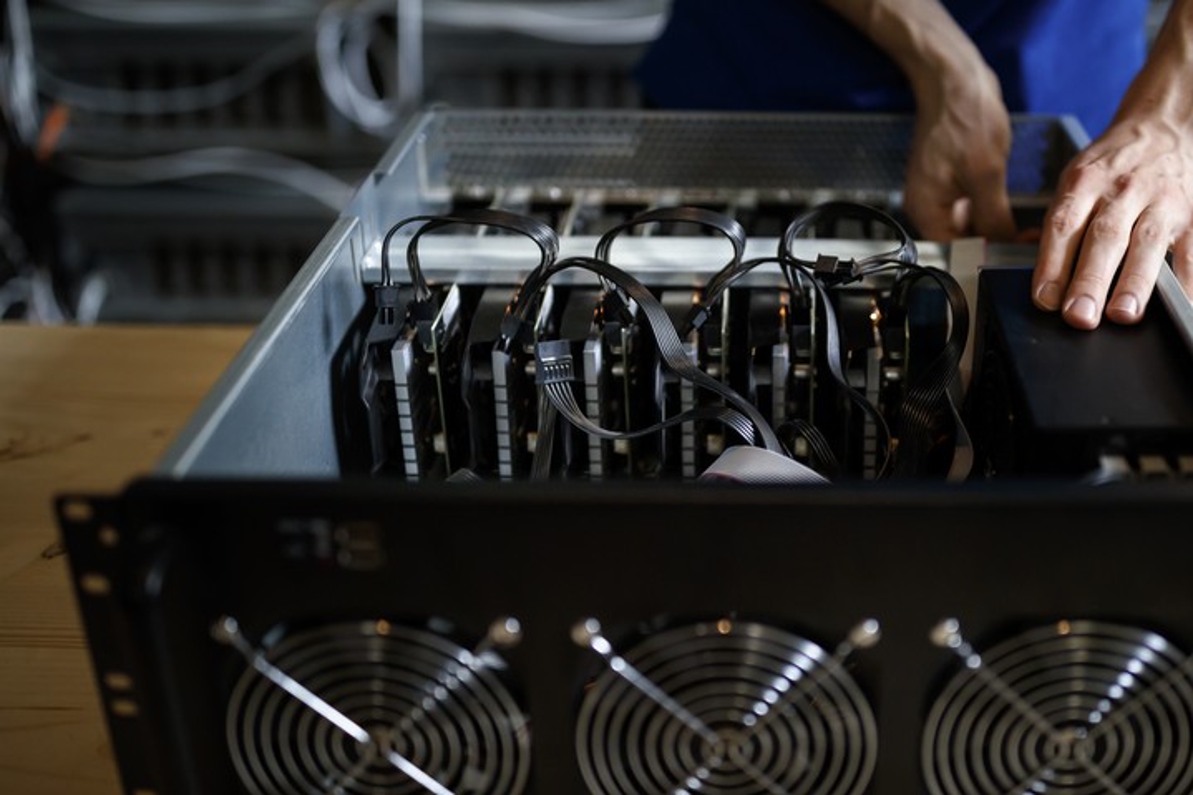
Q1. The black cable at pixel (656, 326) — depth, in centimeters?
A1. 101.2 cm or so.

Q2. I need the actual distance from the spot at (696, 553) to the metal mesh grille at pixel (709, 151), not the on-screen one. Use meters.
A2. approx 0.481 m

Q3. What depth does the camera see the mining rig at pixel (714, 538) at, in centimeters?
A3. Close to 83.5 cm.

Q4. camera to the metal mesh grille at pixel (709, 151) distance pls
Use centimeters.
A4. 127.5 cm from the camera.

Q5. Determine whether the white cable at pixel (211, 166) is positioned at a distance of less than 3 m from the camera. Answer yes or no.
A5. yes

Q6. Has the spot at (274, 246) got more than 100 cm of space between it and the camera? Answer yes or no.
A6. yes

